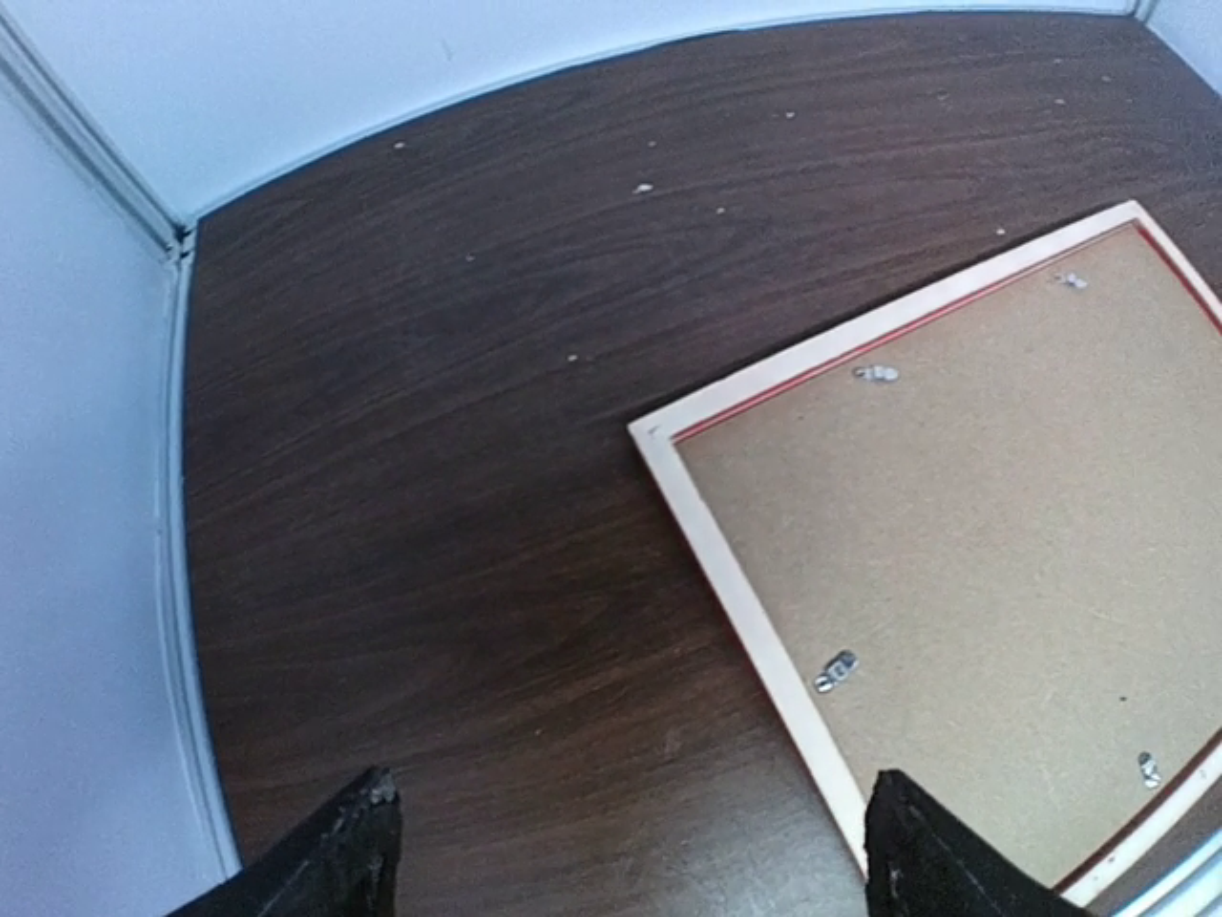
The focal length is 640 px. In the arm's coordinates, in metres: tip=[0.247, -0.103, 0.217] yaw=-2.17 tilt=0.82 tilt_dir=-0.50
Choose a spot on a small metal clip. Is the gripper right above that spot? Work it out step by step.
Small metal clip: at (837, 669)
Spot straight below the gripper: (678, 756)
Gap right in the image ≈ 0.075 m
Gap up in the image ≈ 0.038 m
Image right, in the arm's axes = (cos(yaw), sin(yaw)) = (cos(-2.17), sin(-2.17)) = (-0.564, -0.826)
Image up, in the arm's axes = (-sin(yaw), cos(yaw)) = (0.826, -0.564)
Move = gap right × image right + gap up × image up = 0.075 × (-0.564, -0.826) + 0.038 × (0.826, -0.564) = (-0.011, -0.083) m
New position = tip + move = (0.247, -0.103) + (-0.011, -0.083) = (0.236, -0.186) m
Distance to move = √((-0.011)² + (-0.083)²) = 0.084 m
Lined up (within 0.02 m)? 0.084 ≥ 0.02, so no
